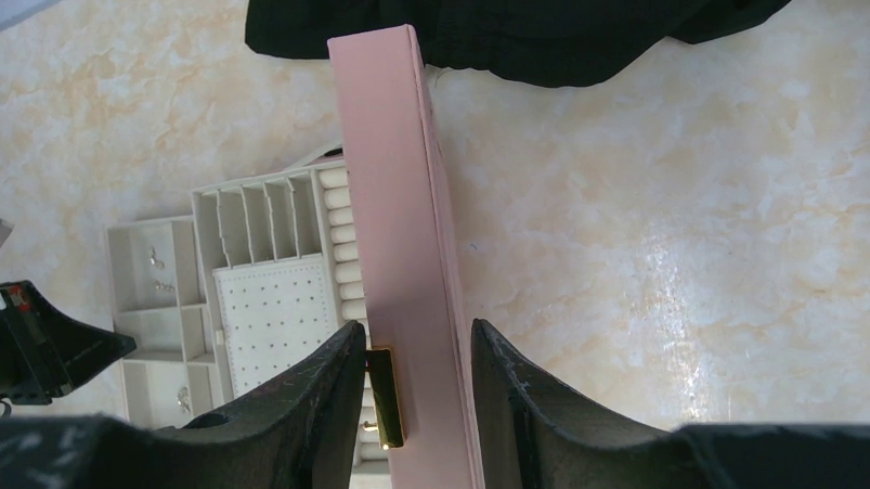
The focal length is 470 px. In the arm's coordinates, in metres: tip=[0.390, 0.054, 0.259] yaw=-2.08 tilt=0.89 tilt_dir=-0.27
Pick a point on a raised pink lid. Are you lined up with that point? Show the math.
Raised pink lid: at (400, 217)
Spot straight below the gripper: (418, 327)
Offset right in the picture ≈ -0.003 m
Offset up in the picture ≈ 0.035 m
Picture right, in the arm's axes = (cos(yaw), sin(yaw)) = (cos(-2.08), sin(-2.08)) = (-0.487, -0.873)
Picture up, in the arm's axes = (-sin(yaw), cos(yaw)) = (0.873, -0.487)
Move = offset right × picture right + offset up × picture up = -0.003 × (-0.487, -0.873) + 0.035 × (0.873, -0.487) = (0.032, -0.014) m
Goal = tip + move = (0.390, 0.054) + (0.032, -0.014) = (0.422, 0.040) m
Distance to move = √(0.032² + (-0.014)²) = 0.035 m
Lined up (within 0.02 m)? 0.035 ≥ 0.02, so no
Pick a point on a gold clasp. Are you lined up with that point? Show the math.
Gold clasp: at (385, 396)
Spot straight below the gripper: (418, 327)
Offset right in the picture ≈ -0.009 m
Offset up in the picture ≈ -0.021 m
Picture right, in the arm's axes = (cos(yaw), sin(yaw)) = (cos(-2.08), sin(-2.08)) = (-0.487, -0.873)
Picture up, in the arm's axes = (-sin(yaw), cos(yaw)) = (0.873, -0.487)
Move = offset right × picture right + offset up × picture up = -0.009 × (-0.487, -0.873) + (-0.021) × (0.873, -0.487) = (-0.014, 0.018) m
Goal = tip + move = (0.390, 0.054) + (-0.014, 0.018) = (0.376, 0.072) m
Distance to move = √((-0.014)² + 0.018²) = 0.023 m
Lined up (within 0.02 m)? 0.023 ≥ 0.02, so no
